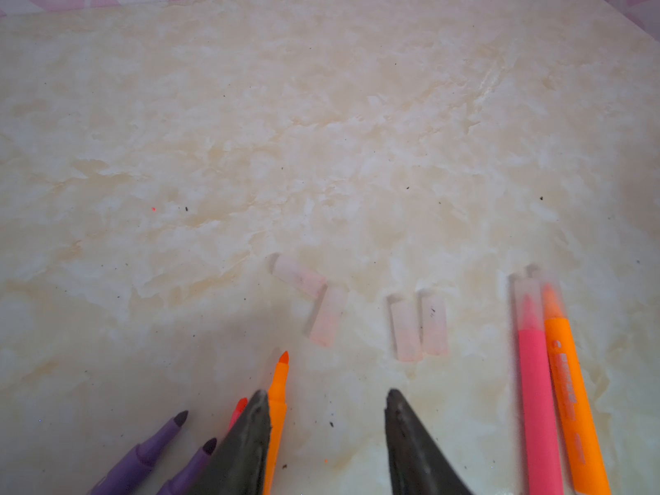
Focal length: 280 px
is the capped orange pen located at (569,386) further away than 25 cm from cam
No
How far into the scene is the table located at (326,129), counting from the camera?
26.7 cm
From this vantage point, how far off is the uncapped orange pen located at (281,386)?
16.2 cm
Which object, the capped pink-red pen located at (536,386) or the spot at pixel (387,435), has more distance to the camera?
The capped pink-red pen located at (536,386)
I'm trying to tell which is farther from the camera, the spot at pixel (526,266) or the spot at pixel (337,377).
The spot at pixel (526,266)
Distance from the table located at (326,129) to the capped pink-red pen located at (536,386)?
24.8 cm
depth from camera for the spot at pixel (558,126)
30.3 cm
what is distance of the spot at pixel (322,194) to the camera
23.5 cm
